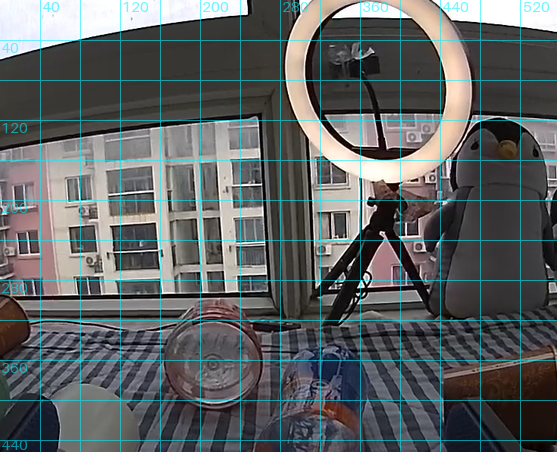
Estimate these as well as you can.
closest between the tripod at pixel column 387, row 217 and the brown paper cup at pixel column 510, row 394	The brown paper cup.
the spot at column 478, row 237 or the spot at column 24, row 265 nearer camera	The spot at column 478, row 237.
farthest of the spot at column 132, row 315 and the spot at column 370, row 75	The spot at column 132, row 315.
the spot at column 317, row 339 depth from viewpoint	546mm.
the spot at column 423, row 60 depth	623mm.
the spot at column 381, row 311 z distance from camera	701mm.
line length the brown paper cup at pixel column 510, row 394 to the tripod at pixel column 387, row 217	354mm.
